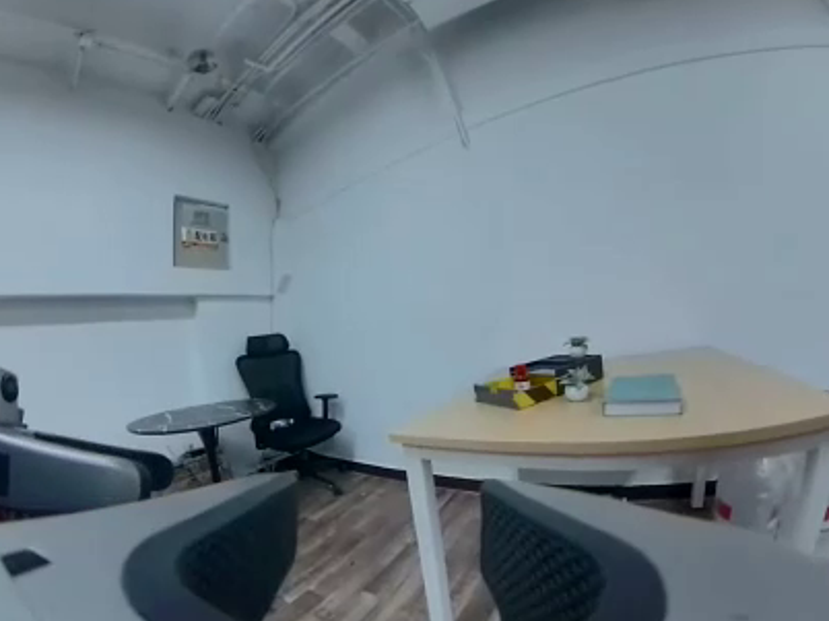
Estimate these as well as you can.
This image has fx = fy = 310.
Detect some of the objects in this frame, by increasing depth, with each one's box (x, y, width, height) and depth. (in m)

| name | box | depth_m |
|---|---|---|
| teal book | [604, 373, 81, 44] | 0.551 |
| yellow black box | [474, 375, 87, 33] | 0.855 |
| black storage box | [526, 355, 78, 29] | 0.990 |
| round glass table | [126, 398, 148, 85] | 1.418 |
| black office chair | [237, 334, 105, 161] | 2.355 |

